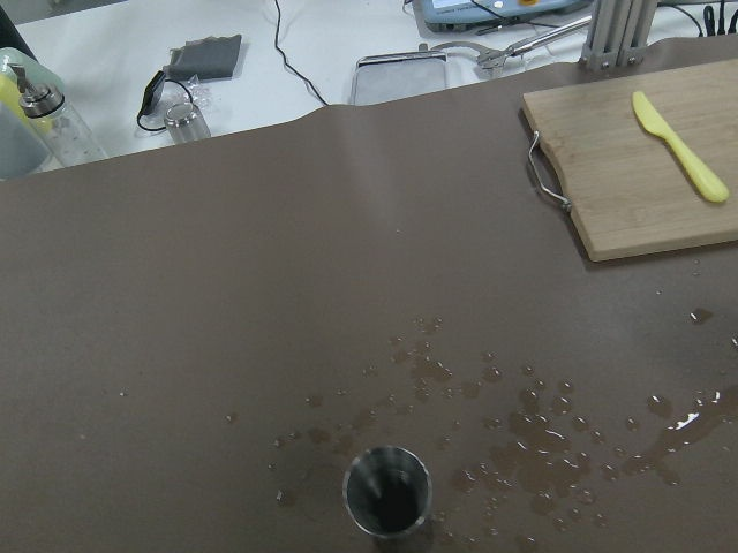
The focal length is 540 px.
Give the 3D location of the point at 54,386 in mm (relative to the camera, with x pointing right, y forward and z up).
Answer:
(-290, 493, -99)

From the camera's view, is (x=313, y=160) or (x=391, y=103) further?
(x=391, y=103)

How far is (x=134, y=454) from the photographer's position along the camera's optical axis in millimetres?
444

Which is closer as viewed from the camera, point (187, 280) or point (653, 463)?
point (653, 463)

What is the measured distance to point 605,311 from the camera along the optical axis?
0.46 metres

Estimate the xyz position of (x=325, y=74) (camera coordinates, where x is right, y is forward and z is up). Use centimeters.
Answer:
(-7.4, 90.1, 34.5)

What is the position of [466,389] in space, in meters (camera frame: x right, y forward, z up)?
(0.079, 0.437, -0.090)

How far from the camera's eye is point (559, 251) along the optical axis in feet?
1.65

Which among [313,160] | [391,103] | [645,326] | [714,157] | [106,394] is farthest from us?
[391,103]

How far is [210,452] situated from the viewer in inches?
17.18

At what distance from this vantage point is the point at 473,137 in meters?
0.61

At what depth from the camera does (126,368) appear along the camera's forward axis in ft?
1.62

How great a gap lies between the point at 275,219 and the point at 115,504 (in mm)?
304

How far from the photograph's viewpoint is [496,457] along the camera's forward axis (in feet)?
1.32

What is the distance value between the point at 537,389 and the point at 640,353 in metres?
0.09

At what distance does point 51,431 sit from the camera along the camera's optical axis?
0.47 metres

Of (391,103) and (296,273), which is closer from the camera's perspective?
(296,273)

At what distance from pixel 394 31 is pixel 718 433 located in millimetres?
814

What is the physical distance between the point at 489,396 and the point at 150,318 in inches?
12.92

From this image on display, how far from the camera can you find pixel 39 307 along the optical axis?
55.2 cm

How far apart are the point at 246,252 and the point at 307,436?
0.21m

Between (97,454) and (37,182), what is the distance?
1.300 feet

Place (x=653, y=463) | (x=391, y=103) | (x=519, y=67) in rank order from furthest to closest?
(x=519, y=67), (x=391, y=103), (x=653, y=463)
